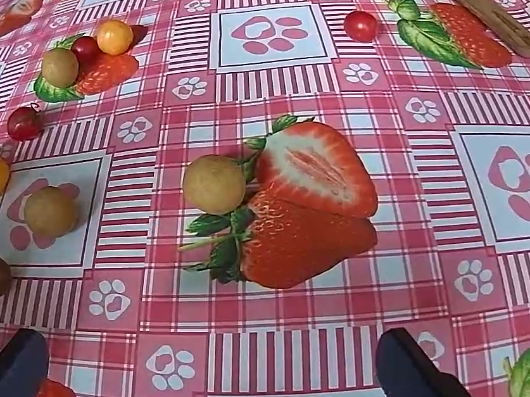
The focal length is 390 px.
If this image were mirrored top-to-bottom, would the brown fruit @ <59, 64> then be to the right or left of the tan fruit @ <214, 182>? left
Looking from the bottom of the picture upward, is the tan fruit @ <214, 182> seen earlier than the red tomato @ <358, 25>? yes
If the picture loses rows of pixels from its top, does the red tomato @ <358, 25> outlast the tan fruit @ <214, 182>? no
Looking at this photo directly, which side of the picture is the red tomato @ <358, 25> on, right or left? right
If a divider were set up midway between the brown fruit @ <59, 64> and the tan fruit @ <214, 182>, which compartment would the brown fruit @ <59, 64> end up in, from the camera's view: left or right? left
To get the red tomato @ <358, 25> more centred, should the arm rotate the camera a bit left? no
